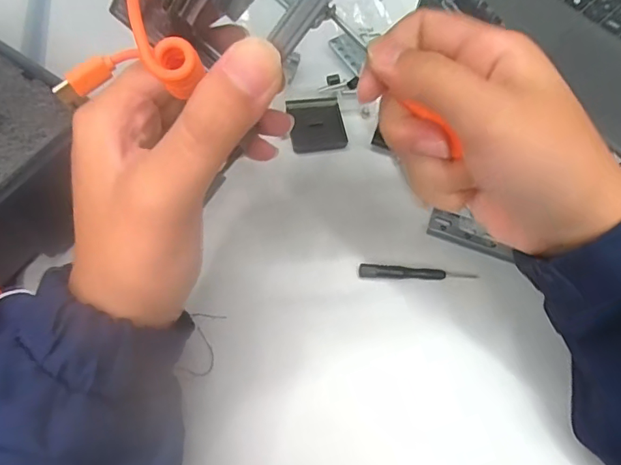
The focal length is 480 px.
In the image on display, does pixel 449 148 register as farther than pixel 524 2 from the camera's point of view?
No

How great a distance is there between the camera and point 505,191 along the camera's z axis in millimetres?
191

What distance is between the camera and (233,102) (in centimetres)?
13.8

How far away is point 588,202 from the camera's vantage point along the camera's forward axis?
0.178 m

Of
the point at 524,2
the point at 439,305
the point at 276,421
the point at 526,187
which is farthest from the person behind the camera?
the point at 524,2

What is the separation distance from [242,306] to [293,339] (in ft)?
0.116

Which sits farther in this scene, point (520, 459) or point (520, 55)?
point (520, 459)

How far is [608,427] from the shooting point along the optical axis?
0.737 feet

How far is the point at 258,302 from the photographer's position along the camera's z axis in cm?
27.6

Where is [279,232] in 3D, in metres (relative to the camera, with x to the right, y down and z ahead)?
(-0.019, 0.000, 0.297)

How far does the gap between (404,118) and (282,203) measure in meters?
0.120

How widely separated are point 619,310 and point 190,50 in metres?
0.190

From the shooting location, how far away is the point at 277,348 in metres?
0.262

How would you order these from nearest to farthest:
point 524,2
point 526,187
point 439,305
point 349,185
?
point 526,187 → point 439,305 → point 349,185 → point 524,2

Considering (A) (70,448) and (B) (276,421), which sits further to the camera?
(B) (276,421)

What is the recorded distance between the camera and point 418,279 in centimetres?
28.5

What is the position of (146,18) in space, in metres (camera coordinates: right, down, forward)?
(-0.059, -0.077, 0.173)

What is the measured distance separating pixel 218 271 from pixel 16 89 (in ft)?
0.450

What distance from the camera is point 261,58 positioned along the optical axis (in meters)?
0.135

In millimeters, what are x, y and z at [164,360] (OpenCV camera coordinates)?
(-59, 52, 193)

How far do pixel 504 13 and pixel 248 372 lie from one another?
0.350 m

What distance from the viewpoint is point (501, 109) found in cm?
17.2

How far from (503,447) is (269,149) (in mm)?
199
